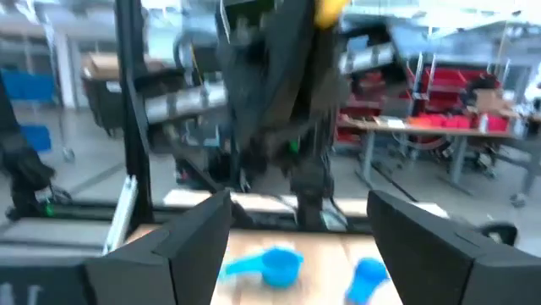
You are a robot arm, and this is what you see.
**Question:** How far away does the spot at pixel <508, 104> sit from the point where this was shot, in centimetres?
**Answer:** 286.5 cm

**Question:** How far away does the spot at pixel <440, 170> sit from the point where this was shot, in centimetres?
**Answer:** 360.0 cm

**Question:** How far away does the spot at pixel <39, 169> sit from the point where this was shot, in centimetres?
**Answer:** 56.7 cm

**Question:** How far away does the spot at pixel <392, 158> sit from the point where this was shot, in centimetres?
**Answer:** 375.7 cm

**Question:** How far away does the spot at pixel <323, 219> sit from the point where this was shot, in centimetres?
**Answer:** 58.2 cm

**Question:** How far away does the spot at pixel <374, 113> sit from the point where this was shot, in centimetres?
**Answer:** 362.1 cm

